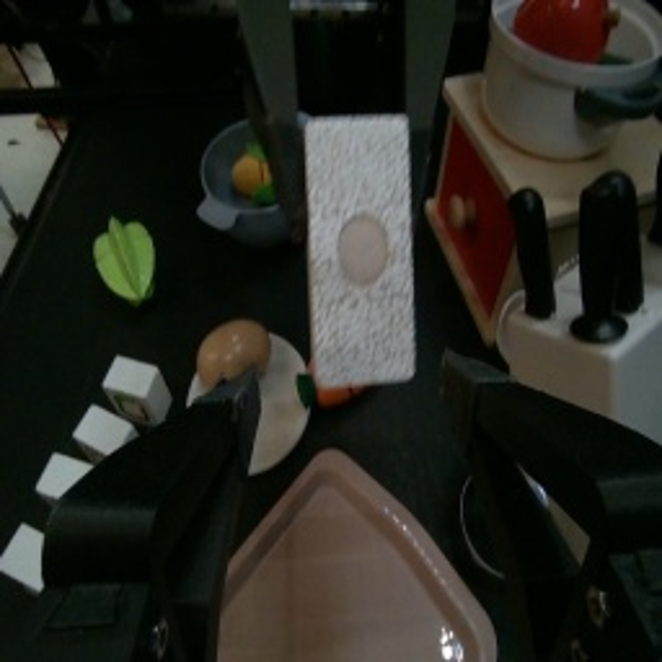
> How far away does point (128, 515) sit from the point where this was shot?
About 71 mm.
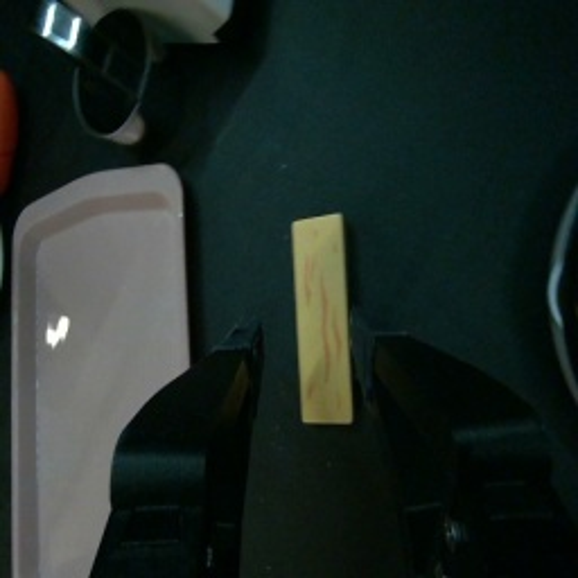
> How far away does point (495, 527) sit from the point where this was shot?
About 66 mm.
